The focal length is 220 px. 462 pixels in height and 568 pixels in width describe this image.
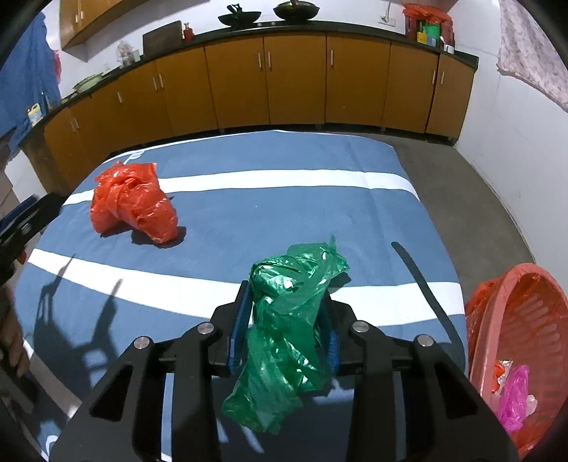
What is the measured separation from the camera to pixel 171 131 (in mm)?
1392

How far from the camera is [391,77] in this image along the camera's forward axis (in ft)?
3.378

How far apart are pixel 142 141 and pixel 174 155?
166.2cm

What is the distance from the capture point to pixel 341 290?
0.439ft

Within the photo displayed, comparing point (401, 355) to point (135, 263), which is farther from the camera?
point (135, 263)

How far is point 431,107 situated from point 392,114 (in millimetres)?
340

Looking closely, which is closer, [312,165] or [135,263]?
[135,263]

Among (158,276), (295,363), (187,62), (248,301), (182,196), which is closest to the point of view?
(295,363)

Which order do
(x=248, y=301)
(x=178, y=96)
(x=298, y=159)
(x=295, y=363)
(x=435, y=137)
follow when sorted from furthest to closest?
(x=435, y=137)
(x=178, y=96)
(x=298, y=159)
(x=248, y=301)
(x=295, y=363)

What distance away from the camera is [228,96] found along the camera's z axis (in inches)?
48.10

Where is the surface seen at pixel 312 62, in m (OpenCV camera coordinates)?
(0.174, -1.022, 1.033)

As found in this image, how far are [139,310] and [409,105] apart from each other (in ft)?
5.574

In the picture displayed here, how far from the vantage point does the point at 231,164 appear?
0.800 feet

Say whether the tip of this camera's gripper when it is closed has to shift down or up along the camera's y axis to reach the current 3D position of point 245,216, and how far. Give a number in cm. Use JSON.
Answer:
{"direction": "up", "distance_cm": 4.9}

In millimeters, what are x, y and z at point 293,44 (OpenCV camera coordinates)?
(56, -1103, 948)

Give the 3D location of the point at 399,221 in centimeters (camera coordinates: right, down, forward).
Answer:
(9.8, -0.8, 16.9)

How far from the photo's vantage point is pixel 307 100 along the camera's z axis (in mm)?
1235

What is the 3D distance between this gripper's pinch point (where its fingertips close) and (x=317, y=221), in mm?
69

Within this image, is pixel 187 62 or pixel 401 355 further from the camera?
pixel 187 62

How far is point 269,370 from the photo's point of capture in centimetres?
7.6

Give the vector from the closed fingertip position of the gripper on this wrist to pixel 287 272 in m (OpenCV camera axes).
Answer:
(0.001, -0.015, -0.016)

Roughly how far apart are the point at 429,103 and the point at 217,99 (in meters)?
1.482

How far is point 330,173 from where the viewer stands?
21.7 cm

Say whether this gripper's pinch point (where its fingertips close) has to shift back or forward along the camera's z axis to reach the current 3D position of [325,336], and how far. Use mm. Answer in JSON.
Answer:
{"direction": "back", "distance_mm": 48}

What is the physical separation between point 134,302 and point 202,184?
14.1 cm

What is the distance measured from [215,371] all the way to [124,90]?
191.1 centimetres

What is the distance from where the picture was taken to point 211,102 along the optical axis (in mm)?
1246
